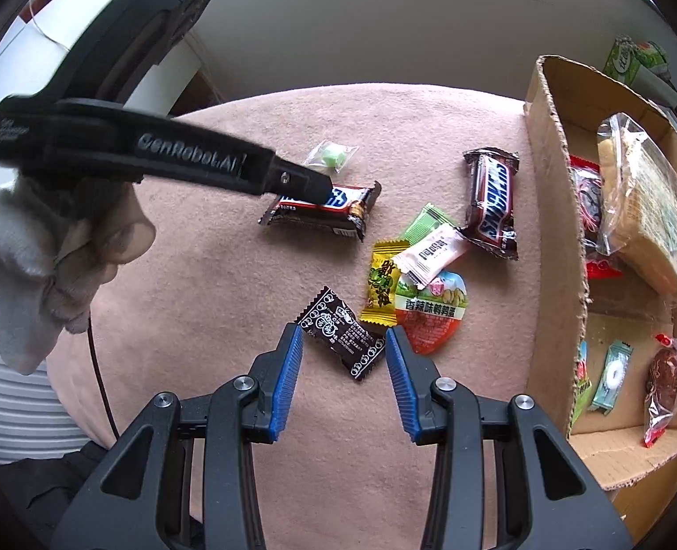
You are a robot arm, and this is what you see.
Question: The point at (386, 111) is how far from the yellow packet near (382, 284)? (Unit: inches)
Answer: 5.5 inches.

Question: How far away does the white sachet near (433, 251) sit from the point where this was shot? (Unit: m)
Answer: 0.138 metres.

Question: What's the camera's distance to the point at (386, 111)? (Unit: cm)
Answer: 18.2 centimetres.

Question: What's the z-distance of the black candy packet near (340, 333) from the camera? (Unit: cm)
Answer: 15.0 centimetres.

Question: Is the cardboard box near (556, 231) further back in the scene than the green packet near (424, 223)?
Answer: Nope.

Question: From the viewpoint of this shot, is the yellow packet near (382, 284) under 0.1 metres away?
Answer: Nope.

